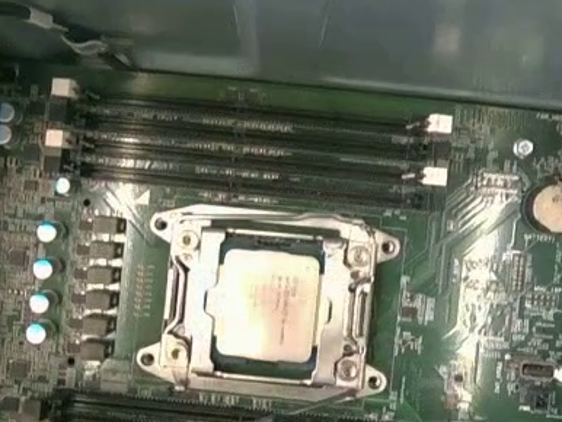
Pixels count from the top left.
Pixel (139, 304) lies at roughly 240 mm from the camera.
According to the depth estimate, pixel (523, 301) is 243 mm from the camera.
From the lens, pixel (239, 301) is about 234 mm away.
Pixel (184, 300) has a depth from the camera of 237 mm.
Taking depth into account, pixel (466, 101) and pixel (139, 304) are 164 mm apart.
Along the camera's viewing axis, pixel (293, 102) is 245 mm out.
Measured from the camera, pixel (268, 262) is 234 mm away.
